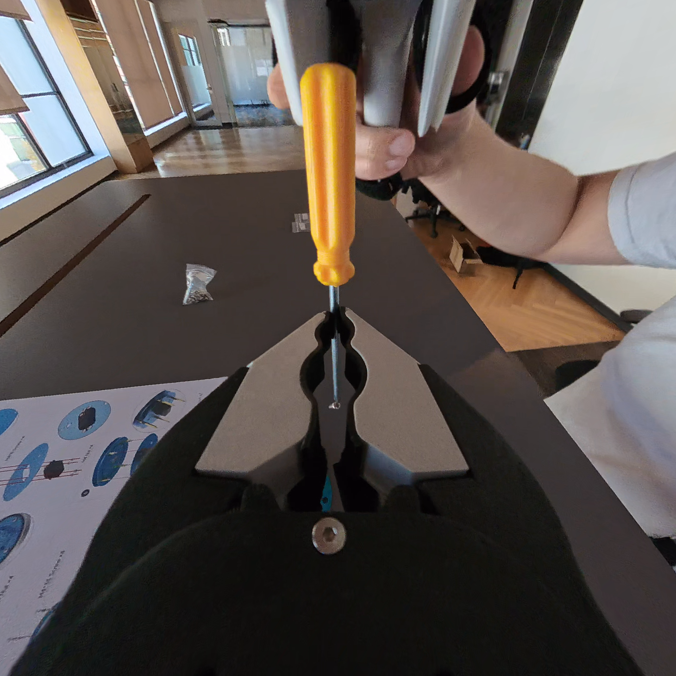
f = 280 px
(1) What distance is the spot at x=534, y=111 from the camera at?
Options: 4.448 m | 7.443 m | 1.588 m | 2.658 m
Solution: 4.448 m
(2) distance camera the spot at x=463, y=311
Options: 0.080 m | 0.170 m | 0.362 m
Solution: 0.362 m
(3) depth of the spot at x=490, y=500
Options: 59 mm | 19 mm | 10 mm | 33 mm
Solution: 59 mm
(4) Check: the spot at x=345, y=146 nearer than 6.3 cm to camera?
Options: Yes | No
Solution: No
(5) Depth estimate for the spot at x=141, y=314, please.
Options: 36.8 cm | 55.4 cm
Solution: 36.8 cm
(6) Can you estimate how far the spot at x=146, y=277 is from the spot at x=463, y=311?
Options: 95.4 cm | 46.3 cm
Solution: 46.3 cm
